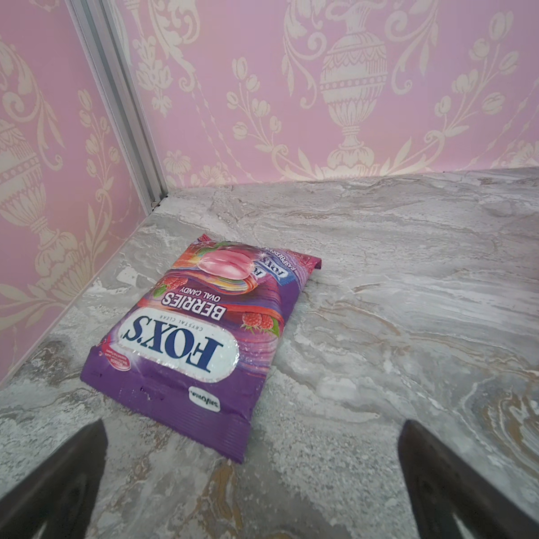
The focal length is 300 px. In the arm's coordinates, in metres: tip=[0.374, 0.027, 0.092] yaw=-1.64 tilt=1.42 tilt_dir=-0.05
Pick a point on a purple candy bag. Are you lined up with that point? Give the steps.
Purple candy bag: at (192, 336)
Going straight down, the gripper lands at: (272, 534)
Gap right in the image ≈ -0.046 m
Gap up in the image ≈ 0.093 m
Image right, in the arm's axes = (cos(yaw), sin(yaw)) = (cos(-1.64), sin(-1.64)) = (-0.069, -0.998)
Image up, in the arm's axes = (-sin(yaw), cos(yaw)) = (0.998, -0.069)
Move = gap right · image right + gap up · image up = -0.046 · (-0.069, -0.998) + 0.093 · (0.998, -0.069) = (0.096, 0.039) m
Target = tip + move = (0.374, 0.027) + (0.096, 0.039) = (0.470, 0.066) m
Length of the move = √(0.096² + 0.039²) = 0.104 m
Lined up (within 0.02 m)? 0.104 ≥ 0.02, so no
